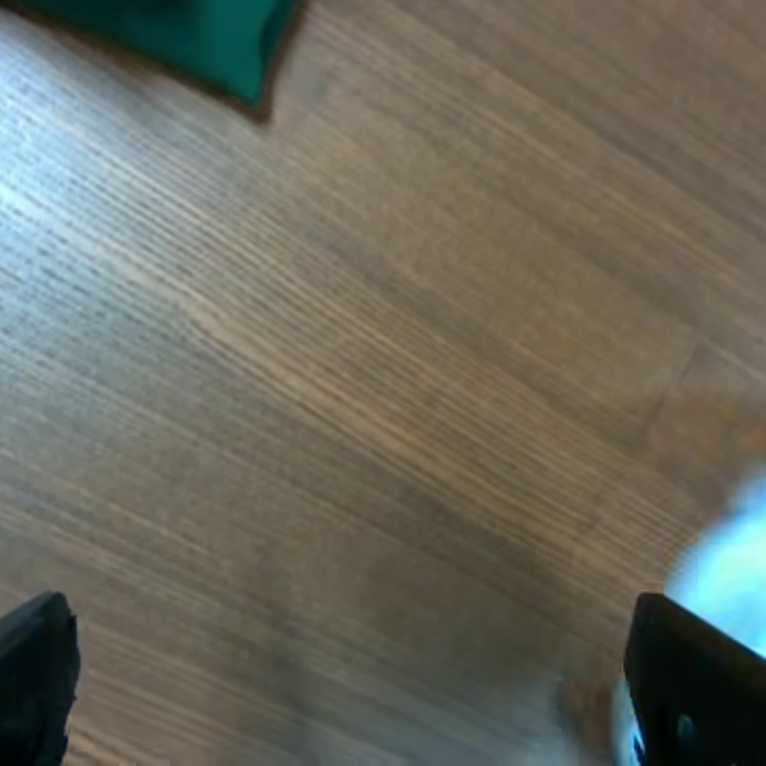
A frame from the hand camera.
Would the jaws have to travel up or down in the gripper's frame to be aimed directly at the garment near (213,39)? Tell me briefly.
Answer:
You'd move up.
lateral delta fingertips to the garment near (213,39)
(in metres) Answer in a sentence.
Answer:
Measured left/right from the fingertips, the garment near (213,39) sits 0.042 m to the left.
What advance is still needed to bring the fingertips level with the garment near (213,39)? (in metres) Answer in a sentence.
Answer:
The approach-axis offset between the TCP and the garment near (213,39) is 0.155 m.
